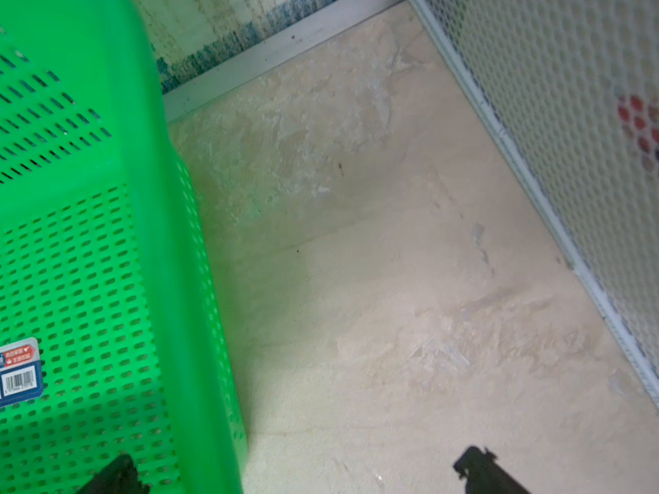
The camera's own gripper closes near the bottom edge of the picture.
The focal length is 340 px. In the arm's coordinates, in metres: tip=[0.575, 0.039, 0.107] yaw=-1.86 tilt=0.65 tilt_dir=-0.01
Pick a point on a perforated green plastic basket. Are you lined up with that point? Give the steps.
Perforated green plastic basket: at (14, 221)
Going straight down, the gripper lands at: (335, 415)
Error right in the image ≈ -0.214 m
Error up in the image ≈ 0.109 m
Image right, in the arm's axes = (cos(yaw), sin(yaw)) = (cos(-1.86), sin(-1.86)) = (-0.285, -0.958)
Image up, in the arm's axes = (-sin(yaw), cos(yaw)) = (0.958, -0.285)
Move = error right * image right + error up * image up = -0.214 * (-0.285, -0.958) + 0.109 * (0.958, -0.285) = (0.165, 0.174) m
Goal = tip + move = (0.575, 0.039) + (0.165, 0.174) = (0.740, 0.213) m
Distance to move = sqrt(0.165^2 + 0.174^2) = 0.240 m
Lined up (within 0.02 m)? 0.240 >= 0.02, so no
